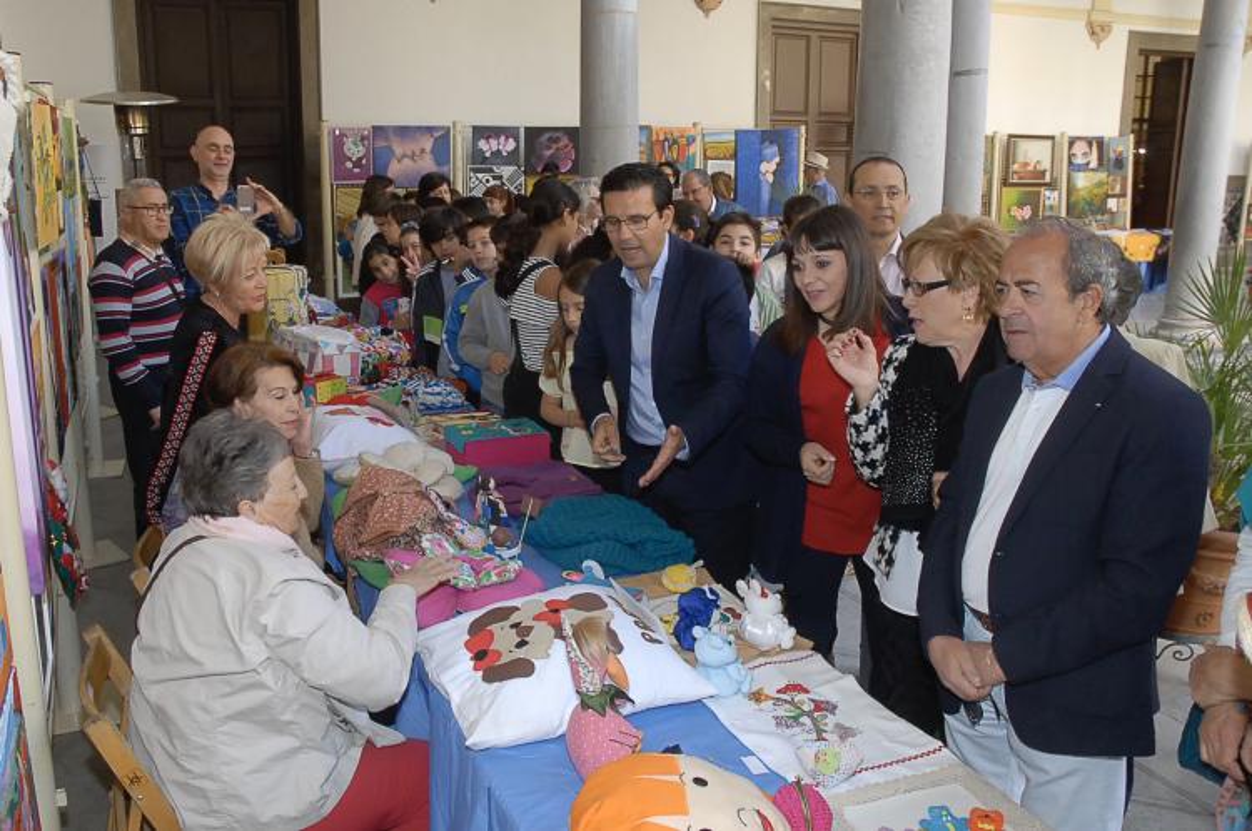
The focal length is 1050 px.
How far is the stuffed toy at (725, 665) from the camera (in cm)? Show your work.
Edges: (701, 627), (733, 696)
True size ≈ 16.4 cm
Apparent size = sqrt((733 - 701)^2 + (696 - 627)^2) = 76 px
Depth = focal length * true size / apparent size = 1050 * 16.4 / 76 = 226.6 cm
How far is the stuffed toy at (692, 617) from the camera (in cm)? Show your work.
Edges: (692, 588), (692, 651)
True size ≈ 14.7 cm
Apparent size = 651 - 588 = 63 px
Depth = focal length * true size / apparent size = 1050 * 14.7 / 63 = 245.0 cm
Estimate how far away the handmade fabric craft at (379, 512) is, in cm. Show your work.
Edges: (334, 519), (438, 519)
True size ≈ 28.9 cm
Apparent size = 438 - 334 = 104 px
Depth = focal length * true size / apparent size = 1050 * 28.9 / 104 = 291.8 cm
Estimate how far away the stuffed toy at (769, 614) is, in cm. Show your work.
Edges: (763, 582), (763, 650)
True size ≈ 15.7 cm
Apparent size = 650 - 582 = 68 px
Depth = focal length * true size / apparent size = 1050 * 15.7 / 68 = 242.4 cm
